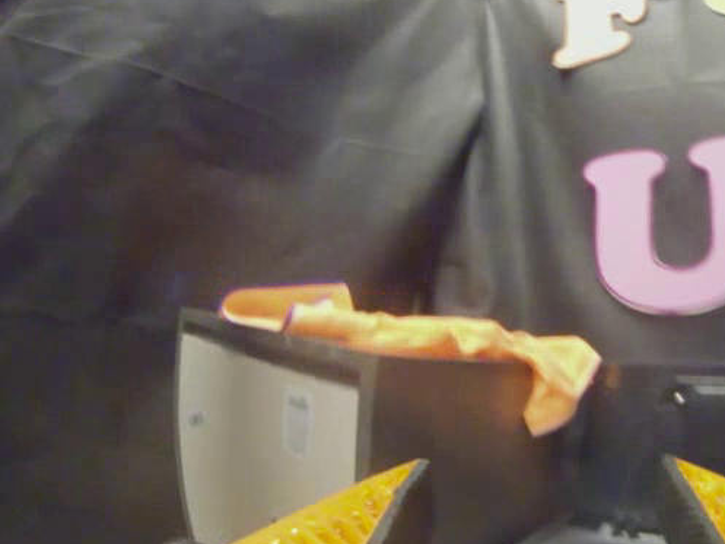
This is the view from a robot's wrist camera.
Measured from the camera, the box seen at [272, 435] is 0.350 meters away.
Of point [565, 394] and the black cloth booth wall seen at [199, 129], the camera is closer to point [565, 394].
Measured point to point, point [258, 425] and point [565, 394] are 0.262 meters apart.
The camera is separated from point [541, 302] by 0.763 meters.
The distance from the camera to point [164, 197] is 0.671 meters.
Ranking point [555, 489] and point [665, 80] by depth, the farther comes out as point [665, 80].
